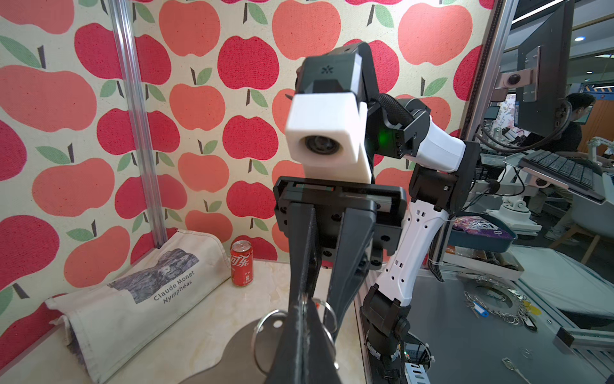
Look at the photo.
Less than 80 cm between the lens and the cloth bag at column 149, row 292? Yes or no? yes
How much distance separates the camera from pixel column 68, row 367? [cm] 42.7 cm
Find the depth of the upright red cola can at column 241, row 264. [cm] 61.4 cm
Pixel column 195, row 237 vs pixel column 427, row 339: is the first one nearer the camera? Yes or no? no
